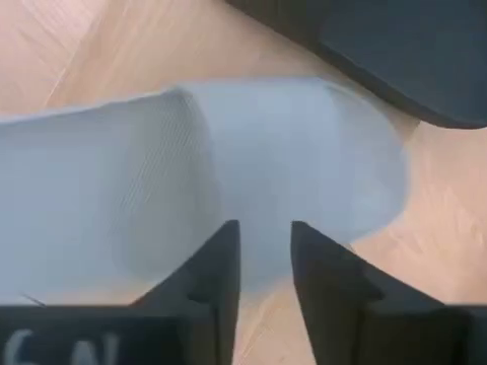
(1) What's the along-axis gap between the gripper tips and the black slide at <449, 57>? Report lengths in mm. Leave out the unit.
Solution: 79
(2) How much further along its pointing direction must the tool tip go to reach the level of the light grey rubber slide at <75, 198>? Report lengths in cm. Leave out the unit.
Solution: 7.6
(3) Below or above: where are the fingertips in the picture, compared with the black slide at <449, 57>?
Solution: below
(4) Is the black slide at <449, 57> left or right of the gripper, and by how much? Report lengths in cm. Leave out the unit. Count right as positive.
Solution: +9.4
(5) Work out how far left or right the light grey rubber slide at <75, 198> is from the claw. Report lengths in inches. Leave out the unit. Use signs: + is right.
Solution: -4.1
